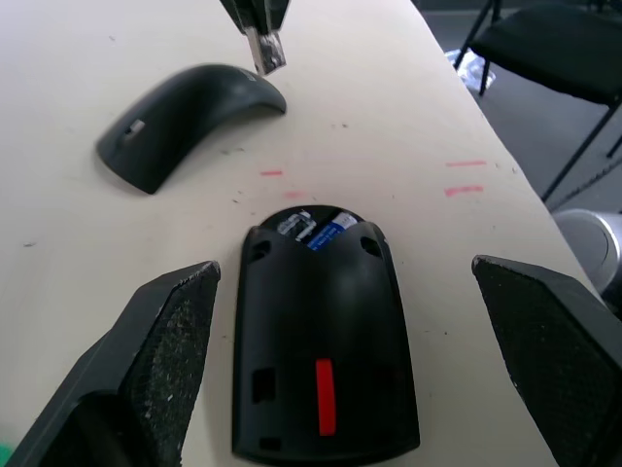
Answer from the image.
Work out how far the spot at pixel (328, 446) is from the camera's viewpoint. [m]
0.110 m.

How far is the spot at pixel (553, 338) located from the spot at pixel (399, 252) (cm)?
10.8 cm.

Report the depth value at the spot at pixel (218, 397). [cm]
13.3 cm.

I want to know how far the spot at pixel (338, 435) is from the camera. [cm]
11.1 cm.

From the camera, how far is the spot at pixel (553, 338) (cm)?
6.9 cm.

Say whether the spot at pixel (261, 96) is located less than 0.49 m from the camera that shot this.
Yes.

